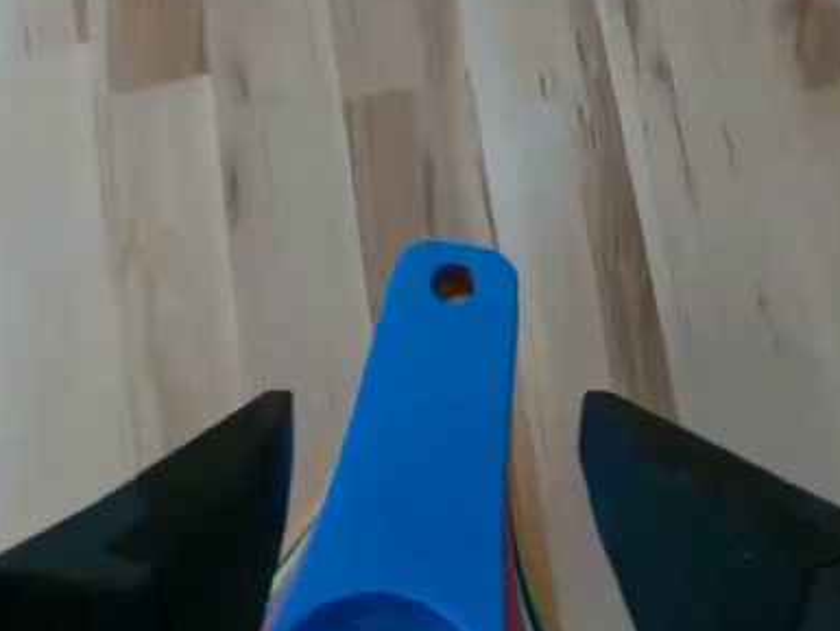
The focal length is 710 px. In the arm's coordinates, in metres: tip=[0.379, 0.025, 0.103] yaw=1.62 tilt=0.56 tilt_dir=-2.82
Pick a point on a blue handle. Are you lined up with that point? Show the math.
Blue handle: at (430, 418)
Where the gripper would land: (463, 429)
Gap right in the picture ≈ -0.007 m
Gap up in the picture ≈ 0.002 m
Picture right, in the arm's axes = (cos(yaw), sin(yaw)) = (cos(1.62), sin(1.62)) = (-0.049, 0.999)
Picture up, in the arm's axes = (-sin(yaw), cos(yaw)) = (-0.999, -0.049)
Move = gap right × picture right + gap up × picture up = -0.007 × (-0.049, 0.999) + 0.002 × (-0.999, -0.049) = (-0.002, -0.007) m
New position = tip + move = (0.379, 0.025) + (-0.002, -0.007) = (0.377, 0.018) m
Distance to move = √((-0.002)² + (-0.007)²) = 0.007 m
Lined up (within 0.02 m)? 0.007 < 0.02, so yes
